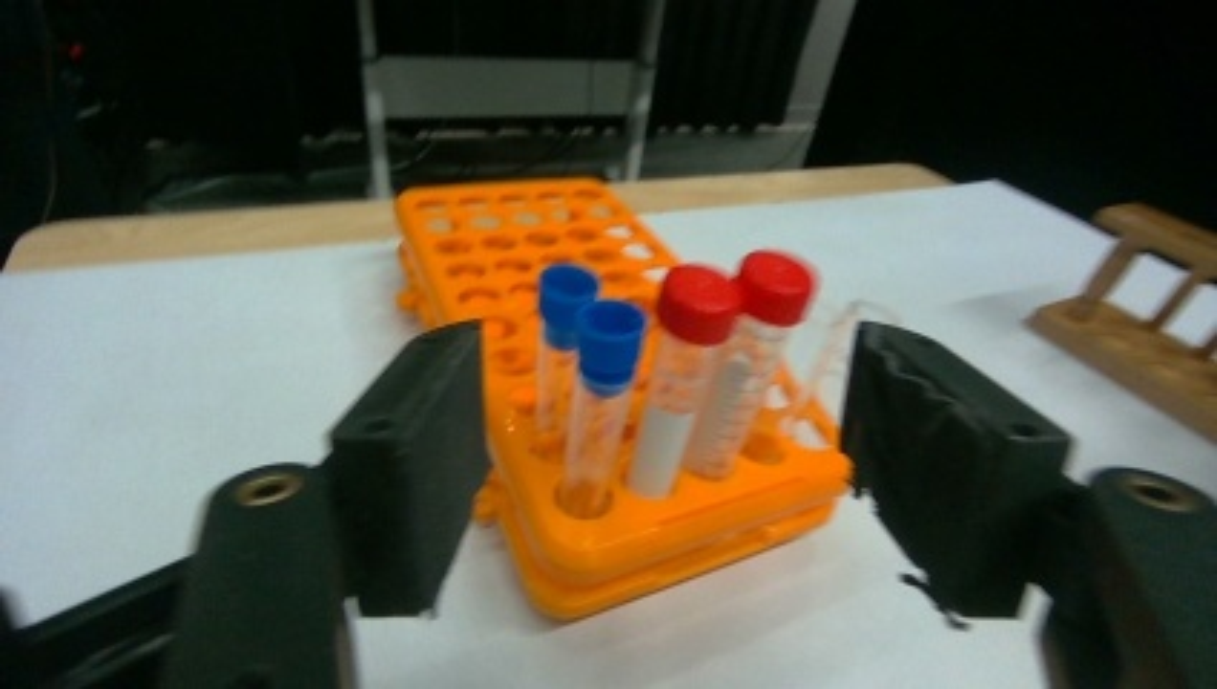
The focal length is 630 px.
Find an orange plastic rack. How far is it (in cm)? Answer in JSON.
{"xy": [489, 233], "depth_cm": 31.4}
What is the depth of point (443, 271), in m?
0.280
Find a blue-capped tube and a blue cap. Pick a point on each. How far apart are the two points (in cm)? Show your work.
Blue-capped tube: at (609, 322), depth ≈ 14.9 cm
Blue cap: at (569, 279), depth ≈ 16.4 cm
Gap in the image plane ≈ 1.6 cm
Depth gap = 16.4 − 14.9 = 1.5 cm
Distance = √(gap in the image plane² + depth gap²) = √(1.6² + 1.5²) = 2.2 cm
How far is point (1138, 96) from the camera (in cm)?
93.0
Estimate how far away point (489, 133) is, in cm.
219.4
